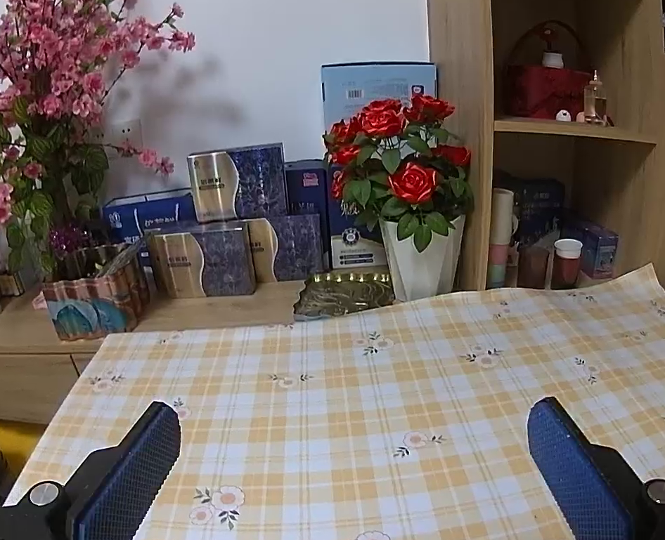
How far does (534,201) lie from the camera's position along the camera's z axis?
3.414ft

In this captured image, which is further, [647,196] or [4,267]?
[4,267]

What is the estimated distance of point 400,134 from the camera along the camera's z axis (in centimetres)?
70.4

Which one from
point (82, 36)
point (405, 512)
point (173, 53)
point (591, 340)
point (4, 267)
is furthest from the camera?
point (4, 267)

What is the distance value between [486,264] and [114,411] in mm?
707

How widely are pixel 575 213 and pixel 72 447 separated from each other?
49.59 inches

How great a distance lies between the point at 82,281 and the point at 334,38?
2.667ft

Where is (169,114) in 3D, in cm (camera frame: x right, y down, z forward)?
(-43.0, -40.8, 102.7)

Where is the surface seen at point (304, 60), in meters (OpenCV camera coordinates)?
(-0.073, -0.522, 0.990)

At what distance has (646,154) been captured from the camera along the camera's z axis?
751 millimetres

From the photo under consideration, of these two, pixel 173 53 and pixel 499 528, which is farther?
pixel 173 53

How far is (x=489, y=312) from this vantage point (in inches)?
30.87

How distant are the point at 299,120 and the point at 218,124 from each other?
0.211 metres

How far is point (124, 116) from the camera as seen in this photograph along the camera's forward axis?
102.0cm

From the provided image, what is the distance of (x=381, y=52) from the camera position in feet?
3.234

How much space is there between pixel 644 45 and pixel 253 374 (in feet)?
3.406

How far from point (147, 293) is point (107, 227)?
22.1 cm

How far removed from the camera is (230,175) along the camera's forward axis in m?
0.920

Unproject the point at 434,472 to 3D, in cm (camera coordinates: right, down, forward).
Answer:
(11.6, 23.5, 45.2)

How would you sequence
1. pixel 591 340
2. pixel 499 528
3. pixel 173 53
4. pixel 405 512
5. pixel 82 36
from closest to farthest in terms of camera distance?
1. pixel 499 528
2. pixel 405 512
3. pixel 591 340
4. pixel 82 36
5. pixel 173 53

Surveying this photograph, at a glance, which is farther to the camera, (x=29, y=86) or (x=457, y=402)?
(x=29, y=86)

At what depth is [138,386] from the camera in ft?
2.080

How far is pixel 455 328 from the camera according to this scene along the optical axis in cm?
74.6
